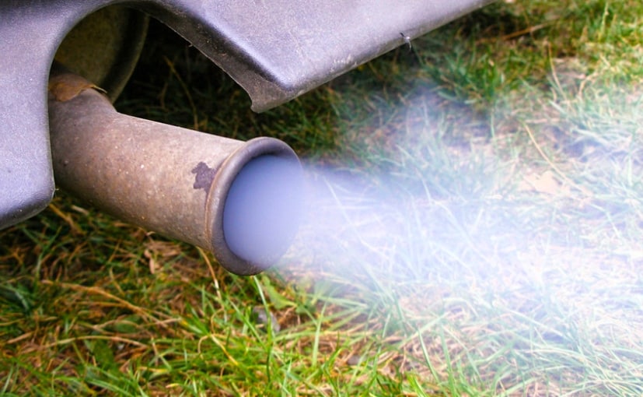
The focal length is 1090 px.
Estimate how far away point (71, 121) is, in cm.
58.2
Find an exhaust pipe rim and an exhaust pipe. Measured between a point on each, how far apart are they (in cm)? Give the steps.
Exhaust pipe rim: pixel (221, 198), depth ≈ 50.9 cm
Exhaust pipe: pixel (176, 177), depth ≈ 52.8 cm
Offset in the image plane ≈ 2.6 cm
Depth offset = 52.8 - 50.9 = 1.9 cm
Straight-line distance = √(offset in the image plane² + depth offset²) = √(2.6² + 1.9²) = 3.2 cm
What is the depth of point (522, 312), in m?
0.711
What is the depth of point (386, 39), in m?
0.631
